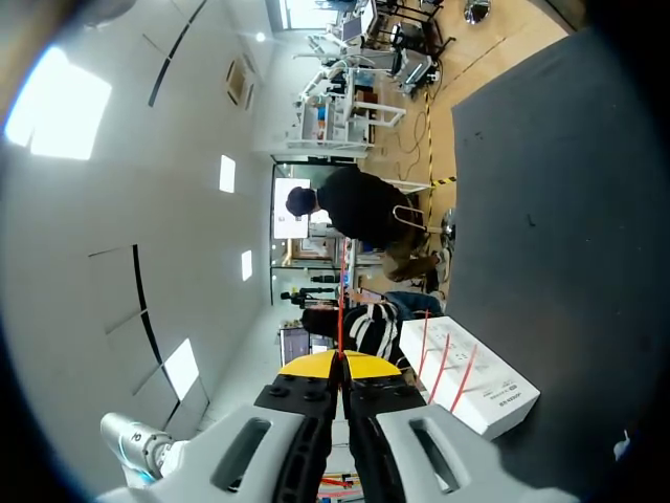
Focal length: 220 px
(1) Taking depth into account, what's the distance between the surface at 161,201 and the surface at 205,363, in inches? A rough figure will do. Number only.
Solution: 91
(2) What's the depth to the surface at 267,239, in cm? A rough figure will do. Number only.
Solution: 569
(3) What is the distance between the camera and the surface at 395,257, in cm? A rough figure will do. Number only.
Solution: 147
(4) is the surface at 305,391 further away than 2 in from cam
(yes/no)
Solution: yes
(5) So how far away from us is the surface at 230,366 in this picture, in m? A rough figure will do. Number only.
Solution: 3.32
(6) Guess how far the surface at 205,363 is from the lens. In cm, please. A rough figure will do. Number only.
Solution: 253
